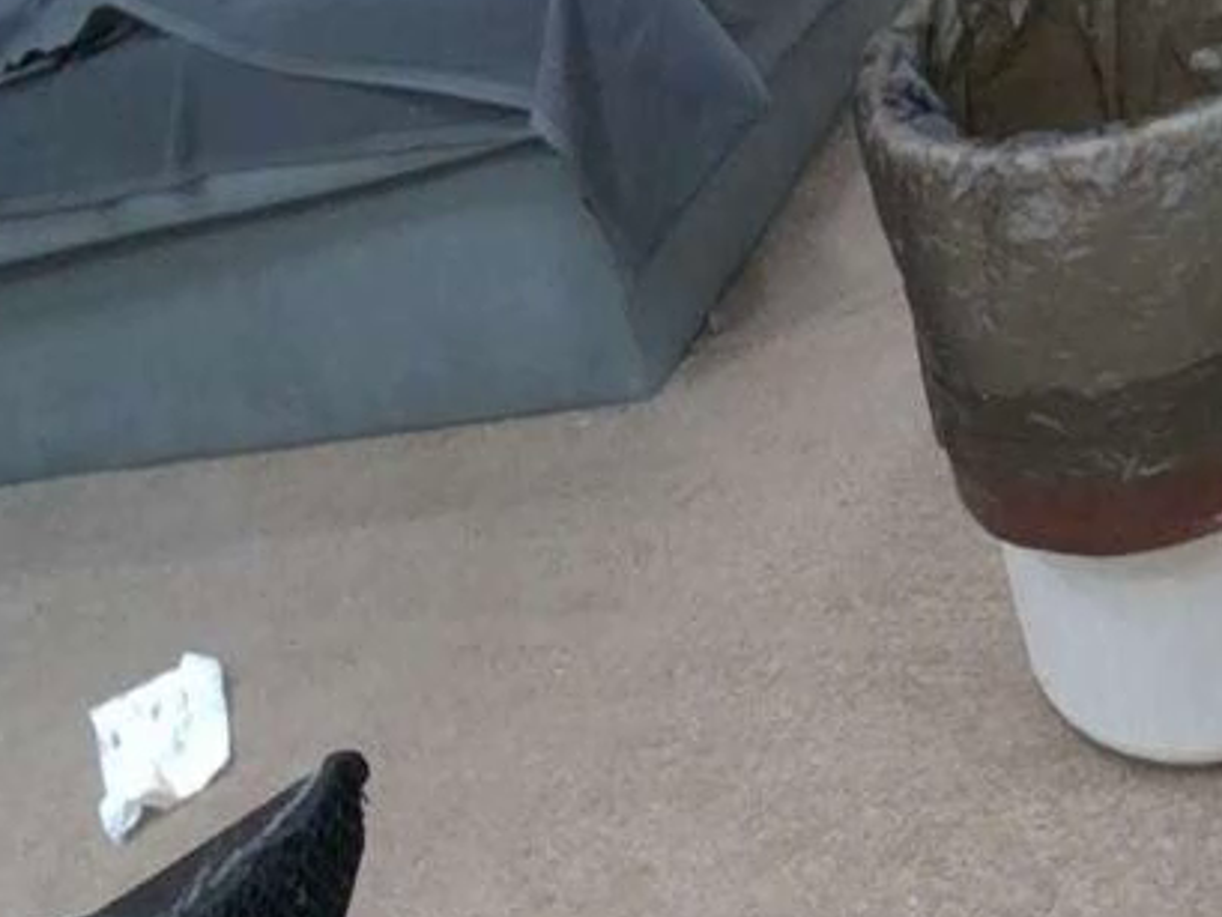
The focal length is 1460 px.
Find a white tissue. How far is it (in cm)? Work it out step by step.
Position in the image: (162, 739)
Edge pixels: (99, 780), (229, 706)
Size in the image = √((229 - 99)² + (780 - 706)²) = 150 px
Physical size ≈ 9.4 cm
Depth = focal length · physical size / size in the image = 1460 · 9.4 / 150 = 91.5 cm
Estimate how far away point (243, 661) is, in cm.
103.3
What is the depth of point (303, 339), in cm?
119.7
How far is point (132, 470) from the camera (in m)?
1.350
